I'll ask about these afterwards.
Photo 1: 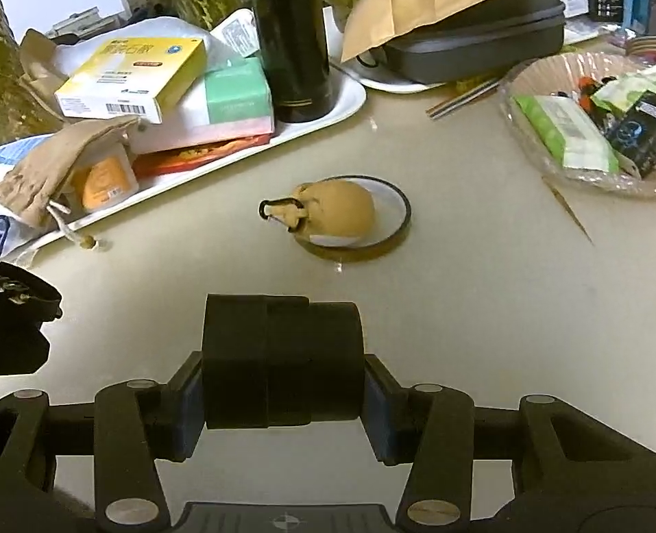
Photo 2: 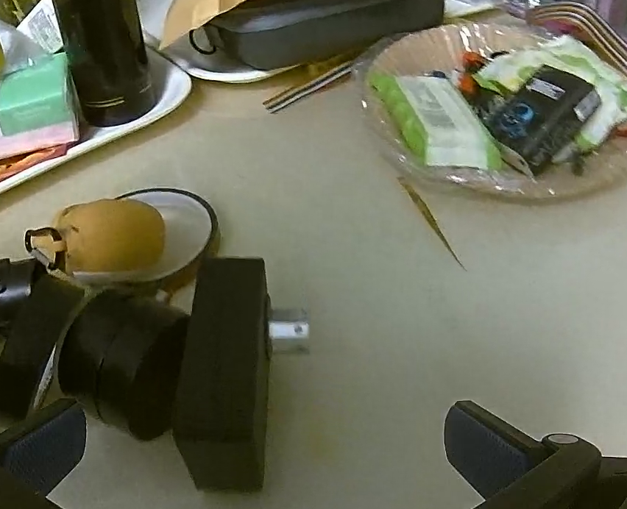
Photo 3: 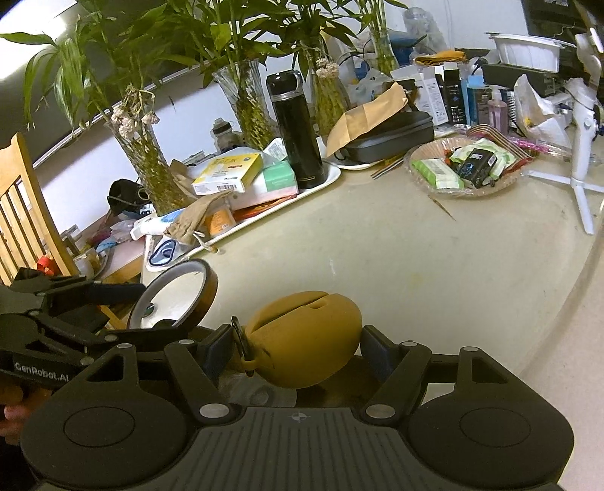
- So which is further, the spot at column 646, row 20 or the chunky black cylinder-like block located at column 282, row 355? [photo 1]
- the spot at column 646, row 20
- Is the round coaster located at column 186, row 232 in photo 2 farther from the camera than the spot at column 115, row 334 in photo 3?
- yep
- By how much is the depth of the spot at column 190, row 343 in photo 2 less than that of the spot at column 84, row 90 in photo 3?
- 10.9 centimetres
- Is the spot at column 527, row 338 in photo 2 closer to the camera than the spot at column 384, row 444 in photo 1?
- nope
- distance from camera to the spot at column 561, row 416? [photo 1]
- 8.4 centimetres
